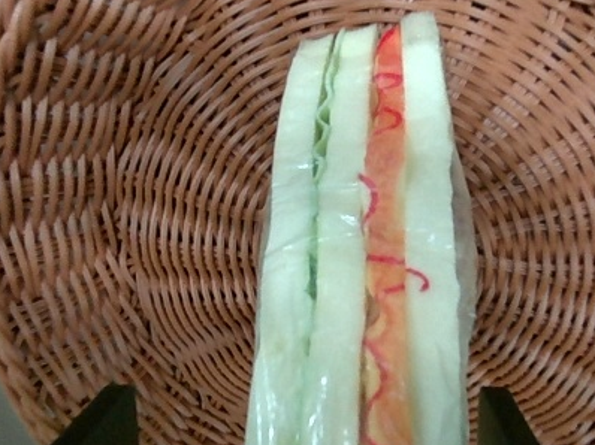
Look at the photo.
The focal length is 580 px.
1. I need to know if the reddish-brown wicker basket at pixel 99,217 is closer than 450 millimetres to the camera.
Yes
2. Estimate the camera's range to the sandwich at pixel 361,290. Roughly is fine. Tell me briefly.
Somewhere near 135 millimetres.
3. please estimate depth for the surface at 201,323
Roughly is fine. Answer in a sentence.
Its depth is about 253 millimetres.
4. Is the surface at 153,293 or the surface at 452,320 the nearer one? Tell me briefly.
Looks like the surface at 452,320.
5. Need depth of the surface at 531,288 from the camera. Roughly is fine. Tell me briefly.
Depth: 213 millimetres.
